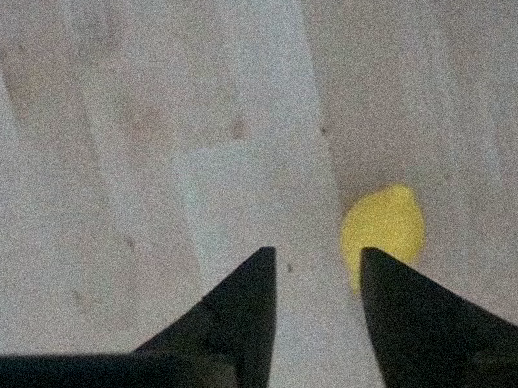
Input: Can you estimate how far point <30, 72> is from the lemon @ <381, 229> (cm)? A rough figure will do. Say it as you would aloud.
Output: Twenty-three centimetres.
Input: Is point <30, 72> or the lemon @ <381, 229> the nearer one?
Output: The lemon @ <381, 229>.
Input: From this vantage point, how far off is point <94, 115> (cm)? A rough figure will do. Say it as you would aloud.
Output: Twenty-six centimetres.
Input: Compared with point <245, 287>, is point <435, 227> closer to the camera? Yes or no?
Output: No.
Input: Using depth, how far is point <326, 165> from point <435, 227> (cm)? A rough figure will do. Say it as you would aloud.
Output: Seven centimetres.
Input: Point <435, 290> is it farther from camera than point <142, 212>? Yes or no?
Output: No.
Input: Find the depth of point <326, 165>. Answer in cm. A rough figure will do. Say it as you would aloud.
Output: Twenty-four centimetres.
